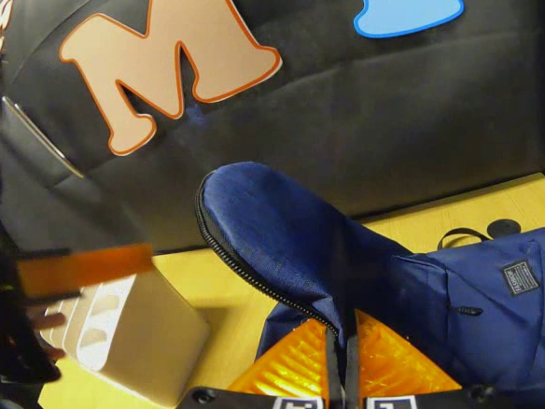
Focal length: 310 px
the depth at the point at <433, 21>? 30.3 cm
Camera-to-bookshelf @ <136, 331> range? 34.0 cm
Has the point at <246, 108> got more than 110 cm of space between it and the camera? no
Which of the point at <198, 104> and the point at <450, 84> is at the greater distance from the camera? the point at <198, 104>
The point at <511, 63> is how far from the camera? 29.8 cm
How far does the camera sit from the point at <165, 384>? 34.1 cm
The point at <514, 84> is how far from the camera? 31.8 cm
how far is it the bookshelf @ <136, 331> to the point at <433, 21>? 63.4 cm
